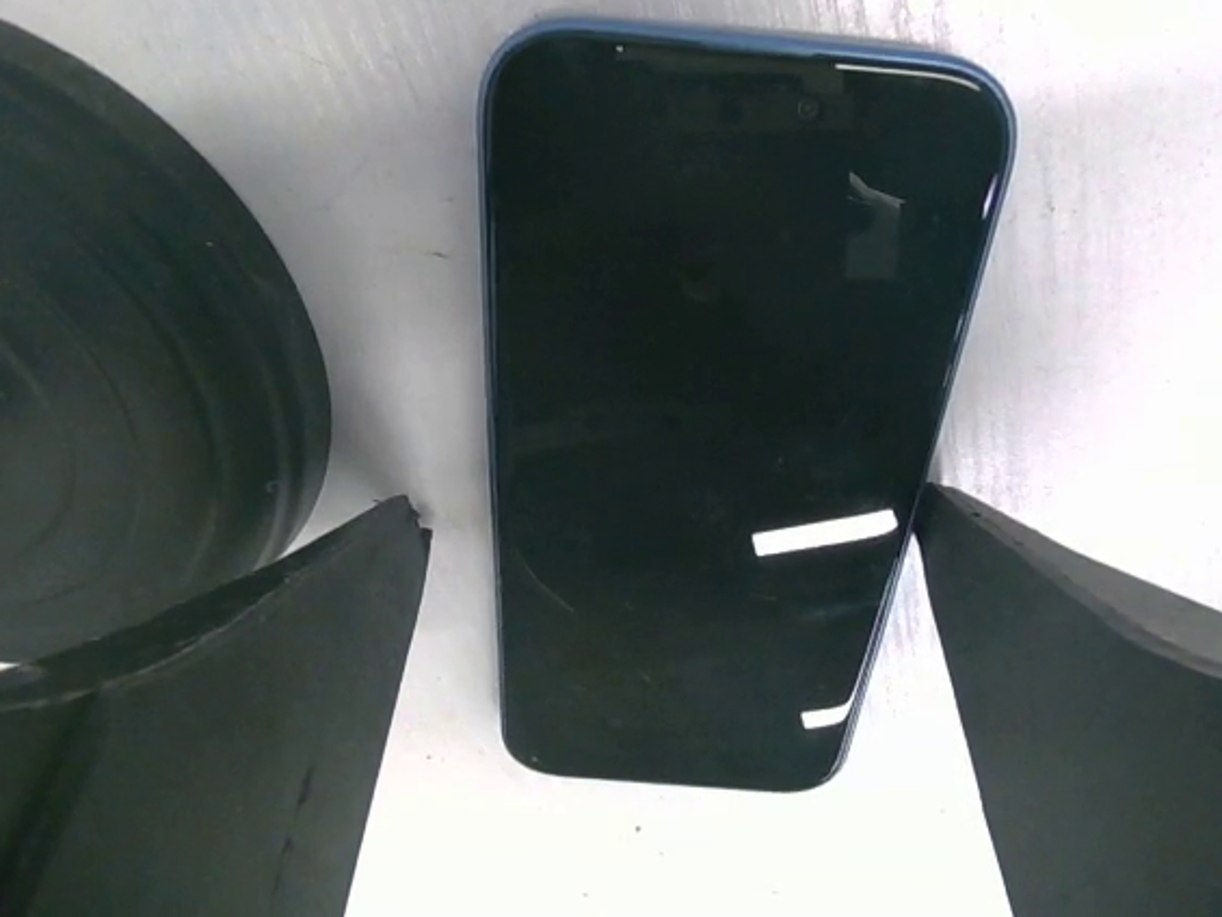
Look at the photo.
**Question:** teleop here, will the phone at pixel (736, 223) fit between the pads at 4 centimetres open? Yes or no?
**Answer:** no

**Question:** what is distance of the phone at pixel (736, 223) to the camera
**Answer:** 12.1 centimetres

